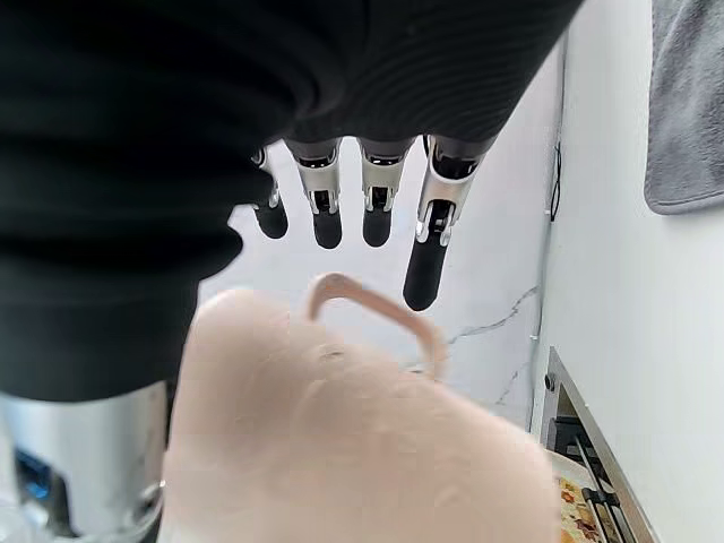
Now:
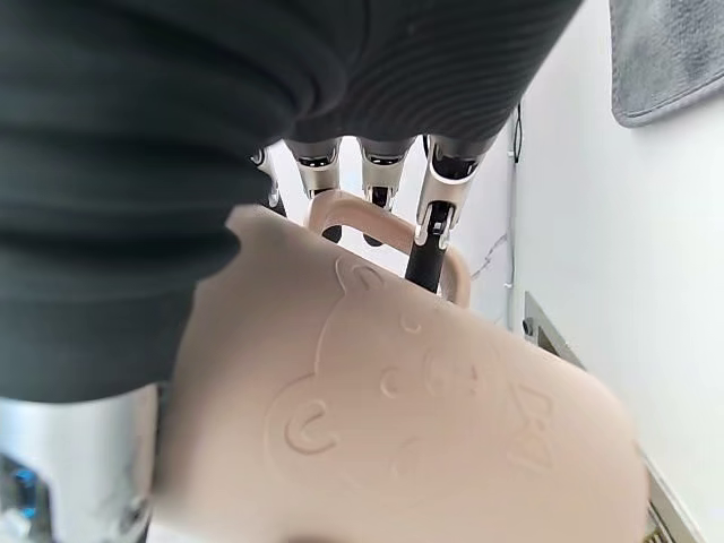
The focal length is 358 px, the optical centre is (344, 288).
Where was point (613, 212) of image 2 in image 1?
[639, 287]
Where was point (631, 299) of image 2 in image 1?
[650, 373]
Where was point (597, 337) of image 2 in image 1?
[616, 405]
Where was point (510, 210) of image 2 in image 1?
[542, 265]
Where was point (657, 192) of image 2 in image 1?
[680, 278]
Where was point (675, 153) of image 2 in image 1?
[698, 245]
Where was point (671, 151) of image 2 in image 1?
[694, 242]
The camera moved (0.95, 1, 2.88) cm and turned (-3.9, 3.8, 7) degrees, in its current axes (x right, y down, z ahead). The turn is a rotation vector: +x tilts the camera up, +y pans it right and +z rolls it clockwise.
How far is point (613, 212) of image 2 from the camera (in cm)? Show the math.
Match in image 1: (639, 287)
Lens distortion: small
With the camera's turn undone = (639, 287) rotated by (3.9, -3.8, -7) degrees = (599, 230)
Parallax in y = 230 - 212 = 18 px
Pixels from centre = 230 - 288 = -58 px
Depth = (focal length × move down - pixels from centre × move ahead) / parallax = (358 × 1 - (-58) × 2.88) / 18 = (358 - (-167.04)) / 18 = 525.04 / 18 = 29.2 cm
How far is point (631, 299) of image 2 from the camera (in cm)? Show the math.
Match in image 1: (650, 373)
Lens distortion: small
With the camera's turn undone = (650, 373) rotated by (3.9, -3.8, -7) degrees = (614, 310)
Parallax in x = 614 - 631 = -17 px
Pixels from centre = 614 - 344 = 270 px
Depth = (focal length × move right - pixels from centre × move ahead) / parallax = (358 × 0.95 - 270 × 2.88) / (-17) = (340.1 - 777.6) / (-17) = -437.5 / (-17) = 25.7 cm
